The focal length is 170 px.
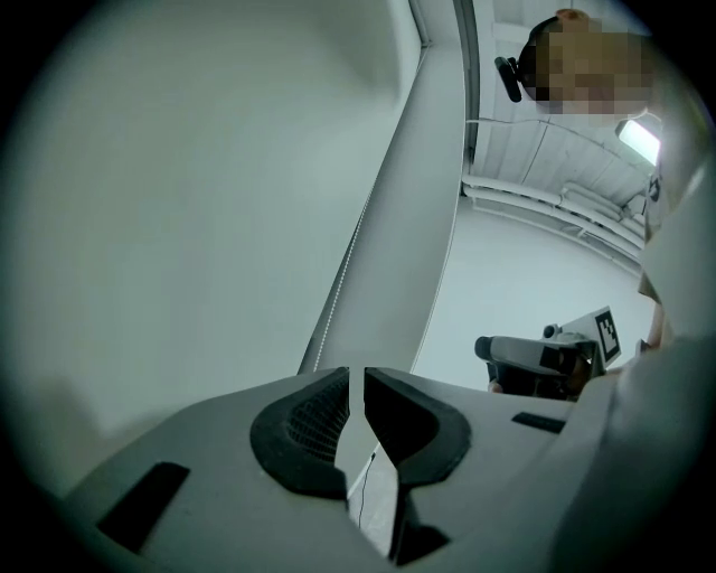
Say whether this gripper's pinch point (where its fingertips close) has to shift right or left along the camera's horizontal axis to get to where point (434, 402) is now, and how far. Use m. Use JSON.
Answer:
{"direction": "right", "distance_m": 0.025}

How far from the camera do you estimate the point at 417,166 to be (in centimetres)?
27.3

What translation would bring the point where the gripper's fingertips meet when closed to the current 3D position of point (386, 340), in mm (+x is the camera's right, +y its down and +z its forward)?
(33, 27, 131)

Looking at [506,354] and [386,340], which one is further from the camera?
[386,340]

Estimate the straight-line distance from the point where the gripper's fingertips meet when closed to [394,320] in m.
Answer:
0.140

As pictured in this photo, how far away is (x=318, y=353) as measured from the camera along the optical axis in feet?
0.893

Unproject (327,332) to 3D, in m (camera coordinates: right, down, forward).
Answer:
(-0.053, 0.081, 0.283)

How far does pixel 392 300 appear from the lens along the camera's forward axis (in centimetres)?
24.9

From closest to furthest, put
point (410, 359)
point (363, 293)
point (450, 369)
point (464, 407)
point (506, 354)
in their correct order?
point (464, 407), point (506, 354), point (410, 359), point (363, 293), point (450, 369)

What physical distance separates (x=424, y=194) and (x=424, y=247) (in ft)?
0.331

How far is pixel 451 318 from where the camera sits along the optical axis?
150.3 cm

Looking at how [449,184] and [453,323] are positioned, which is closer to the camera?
[449,184]

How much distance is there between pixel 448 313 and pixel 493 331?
19.28 inches

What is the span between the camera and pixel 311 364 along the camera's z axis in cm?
27.1

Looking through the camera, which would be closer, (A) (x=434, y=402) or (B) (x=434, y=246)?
(A) (x=434, y=402)

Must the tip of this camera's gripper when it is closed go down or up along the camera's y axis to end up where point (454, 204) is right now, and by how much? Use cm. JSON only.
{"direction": "up", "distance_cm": 18.4}

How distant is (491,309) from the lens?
1382mm

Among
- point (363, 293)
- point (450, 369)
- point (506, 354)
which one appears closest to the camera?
point (506, 354)

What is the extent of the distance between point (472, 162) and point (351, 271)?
1.872 m

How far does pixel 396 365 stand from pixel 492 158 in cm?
214.1

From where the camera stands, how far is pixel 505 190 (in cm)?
114.4

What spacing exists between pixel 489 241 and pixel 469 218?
1.074 ft

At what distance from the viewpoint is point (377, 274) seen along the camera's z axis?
10.49 inches

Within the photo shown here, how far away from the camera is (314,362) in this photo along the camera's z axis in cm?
27.3

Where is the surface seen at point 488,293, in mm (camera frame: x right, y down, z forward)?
(1262, 76, 1417)

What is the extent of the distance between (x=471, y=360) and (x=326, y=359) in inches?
65.86

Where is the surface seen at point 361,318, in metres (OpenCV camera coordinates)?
(0.006, 0.051, 0.263)
